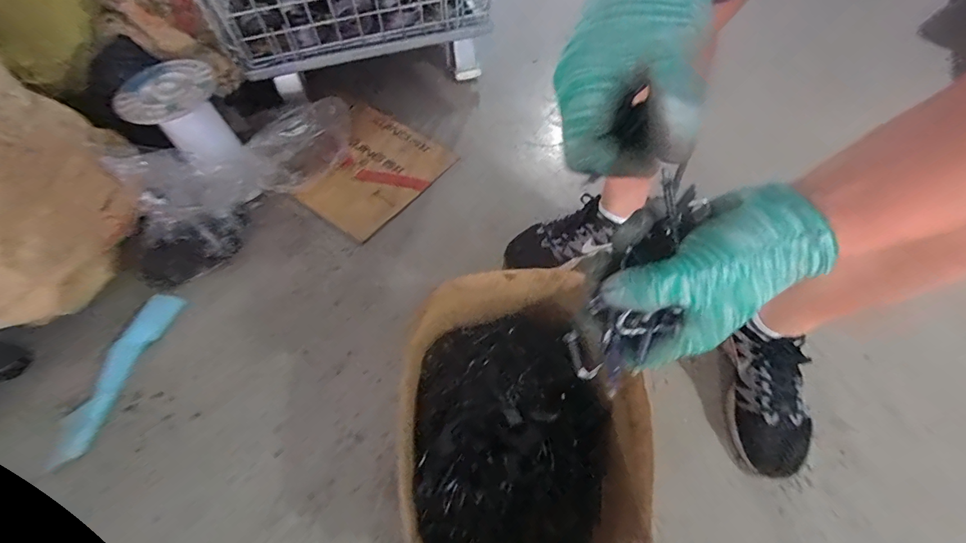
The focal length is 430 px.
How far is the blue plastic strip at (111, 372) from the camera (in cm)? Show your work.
Edges: (169, 295), (50, 470)
Physical size ≈ 35.0 cm
Size in pixels = √((169 - 50)² + (470 - 295)²) = 212 px
Depth = focal length · physical size / size in pixels = 430 · 35.0 / 212 = 71.0 cm
